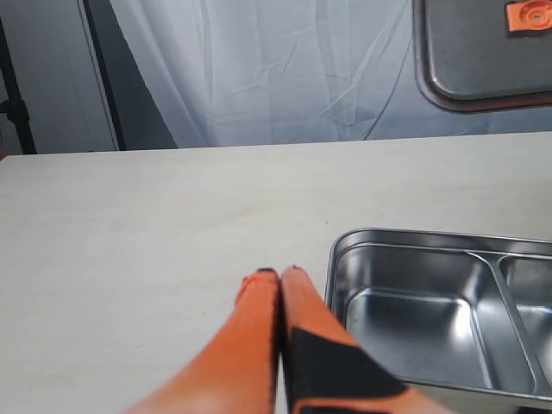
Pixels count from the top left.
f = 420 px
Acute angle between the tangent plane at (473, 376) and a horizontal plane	0°
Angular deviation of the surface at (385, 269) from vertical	3°
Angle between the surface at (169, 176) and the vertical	90°
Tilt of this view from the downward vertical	58°
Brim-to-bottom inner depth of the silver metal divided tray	6.2 cm
